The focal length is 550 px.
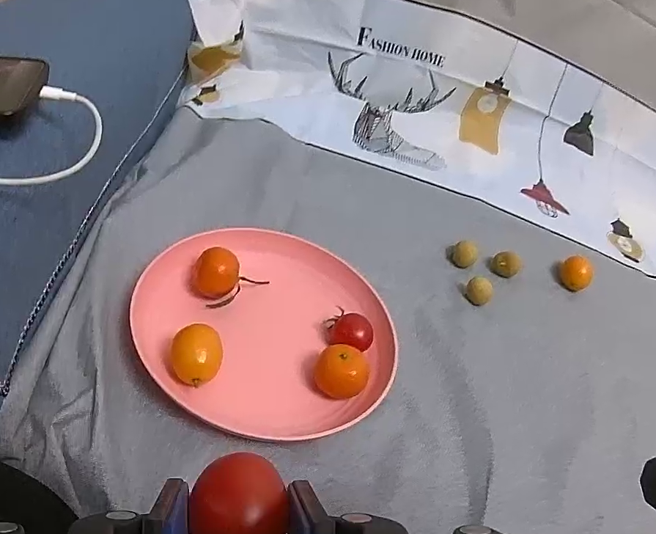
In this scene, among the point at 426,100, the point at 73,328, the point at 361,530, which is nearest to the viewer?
the point at 361,530

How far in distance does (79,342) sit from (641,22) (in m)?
0.849

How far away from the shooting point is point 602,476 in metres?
0.400

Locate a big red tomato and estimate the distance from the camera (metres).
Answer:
[239, 507], 0.120 metres

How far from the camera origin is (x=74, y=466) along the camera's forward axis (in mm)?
281

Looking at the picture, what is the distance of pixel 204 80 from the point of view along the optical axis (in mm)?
668

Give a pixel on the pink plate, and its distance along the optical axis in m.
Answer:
(255, 417), 0.348 m

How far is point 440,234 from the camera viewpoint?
577 millimetres

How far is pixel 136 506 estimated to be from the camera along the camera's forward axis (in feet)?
0.922

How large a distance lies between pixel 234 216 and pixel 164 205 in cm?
6.6

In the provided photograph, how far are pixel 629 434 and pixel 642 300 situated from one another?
0.775ft

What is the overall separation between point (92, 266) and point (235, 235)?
0.398 ft

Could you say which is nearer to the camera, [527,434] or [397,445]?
[397,445]

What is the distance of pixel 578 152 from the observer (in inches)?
30.25

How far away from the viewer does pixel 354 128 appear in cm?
67.7

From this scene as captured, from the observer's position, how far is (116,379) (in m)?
0.325

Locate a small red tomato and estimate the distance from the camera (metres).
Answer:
[349, 331], 0.406 metres

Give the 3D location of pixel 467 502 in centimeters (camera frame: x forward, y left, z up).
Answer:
(35.1, -10.3, -16.1)

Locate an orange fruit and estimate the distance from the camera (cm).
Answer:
[576,272], 57.0 cm

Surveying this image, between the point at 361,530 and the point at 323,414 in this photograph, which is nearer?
the point at 361,530

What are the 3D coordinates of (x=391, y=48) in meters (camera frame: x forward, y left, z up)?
(0.706, -0.093, 0.301)
